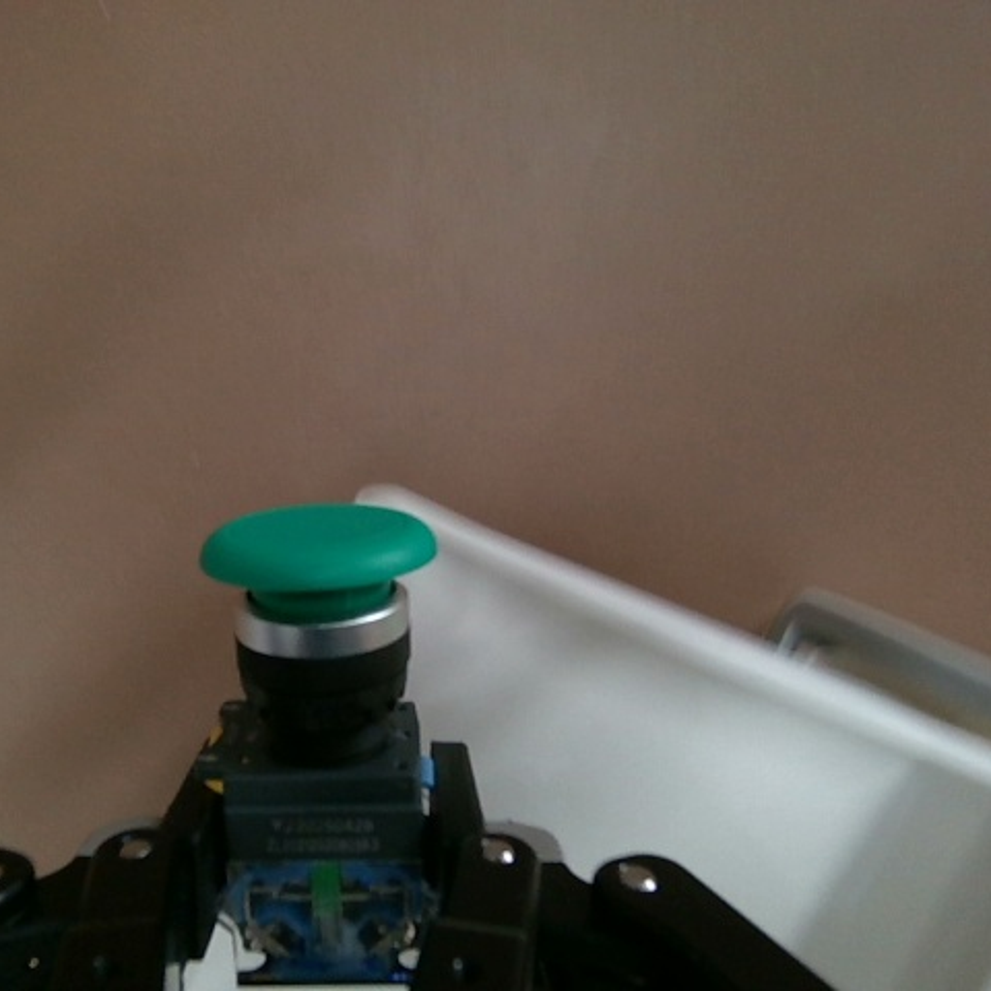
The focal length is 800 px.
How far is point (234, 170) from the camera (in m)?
0.292
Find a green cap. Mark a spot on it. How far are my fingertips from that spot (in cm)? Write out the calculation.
Where the fingertips would meet: at (340, 789), depth ≈ 16.4 cm
Green cap: at (321, 562), depth ≈ 12.2 cm
Ahead = object depth - fingertip depth = 12.2 - 16.4 = -4.2 cm
Right of the fingertips ≈ 0.0 cm
Down from the fingertips ≈ -5.0 cm
Distance = √(ahead² + right² + down²) = √((-4.2)² + 0.0² + (-5.0)²) = 6.5 cm
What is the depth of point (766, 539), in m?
0.300
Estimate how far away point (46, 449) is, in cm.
30.7
